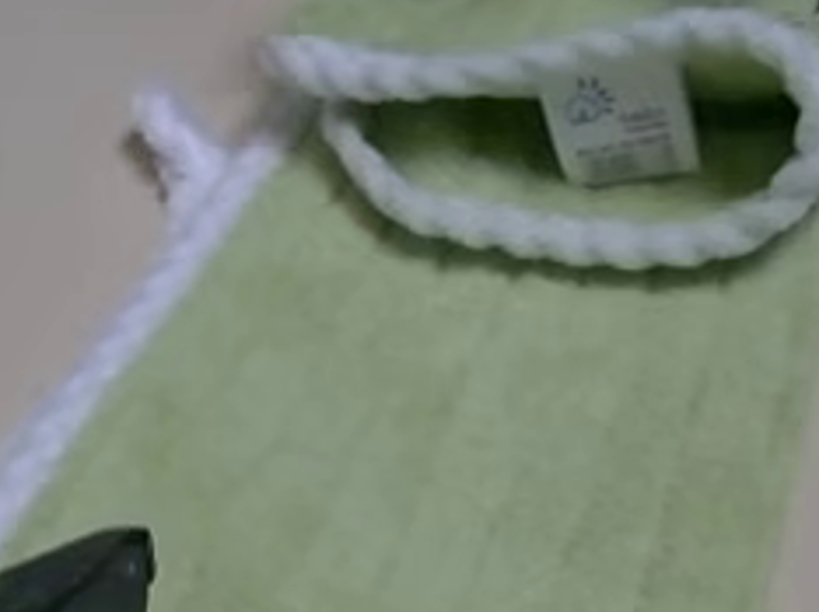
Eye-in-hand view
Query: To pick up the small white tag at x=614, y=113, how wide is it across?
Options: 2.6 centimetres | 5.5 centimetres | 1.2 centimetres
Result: 2.6 centimetres
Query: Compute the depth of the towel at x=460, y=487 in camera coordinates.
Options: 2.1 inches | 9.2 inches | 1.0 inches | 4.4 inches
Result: 9.2 inches
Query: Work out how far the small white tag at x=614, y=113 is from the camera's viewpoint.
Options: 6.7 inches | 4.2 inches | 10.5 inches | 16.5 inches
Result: 10.5 inches
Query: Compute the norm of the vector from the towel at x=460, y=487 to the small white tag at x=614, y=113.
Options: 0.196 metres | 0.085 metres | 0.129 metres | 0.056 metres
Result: 0.085 metres
